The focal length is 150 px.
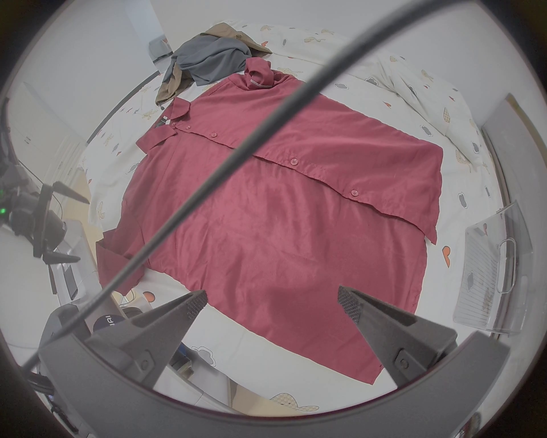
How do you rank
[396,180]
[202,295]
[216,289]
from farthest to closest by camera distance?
1. [396,180]
2. [216,289]
3. [202,295]

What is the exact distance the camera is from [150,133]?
271 millimetres

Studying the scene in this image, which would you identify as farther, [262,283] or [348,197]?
[348,197]

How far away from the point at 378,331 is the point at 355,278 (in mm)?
138

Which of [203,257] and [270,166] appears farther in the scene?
[270,166]

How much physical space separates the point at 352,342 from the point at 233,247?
8.31 inches

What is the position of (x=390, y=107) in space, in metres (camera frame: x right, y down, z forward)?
(0.331, -0.316, 0.283)

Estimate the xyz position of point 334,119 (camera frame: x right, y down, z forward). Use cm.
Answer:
(12.8, -20.9, 26.2)

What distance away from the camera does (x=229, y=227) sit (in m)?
0.210

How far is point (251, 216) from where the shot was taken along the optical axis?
0.695ft

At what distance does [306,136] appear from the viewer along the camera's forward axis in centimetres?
24.3

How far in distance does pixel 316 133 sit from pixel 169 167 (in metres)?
0.295

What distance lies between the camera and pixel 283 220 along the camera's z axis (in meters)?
0.205

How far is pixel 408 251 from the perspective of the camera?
16.5cm

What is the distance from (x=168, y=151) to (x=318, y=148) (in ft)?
1.021

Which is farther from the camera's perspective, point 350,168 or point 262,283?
point 350,168

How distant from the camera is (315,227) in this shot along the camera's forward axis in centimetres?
19.9

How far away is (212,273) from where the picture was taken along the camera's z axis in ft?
0.610

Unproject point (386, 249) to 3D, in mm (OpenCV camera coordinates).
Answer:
(162, 43, 178)

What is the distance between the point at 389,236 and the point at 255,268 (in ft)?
0.648

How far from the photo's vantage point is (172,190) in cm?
23.6

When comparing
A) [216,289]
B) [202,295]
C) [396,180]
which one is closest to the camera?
[202,295]
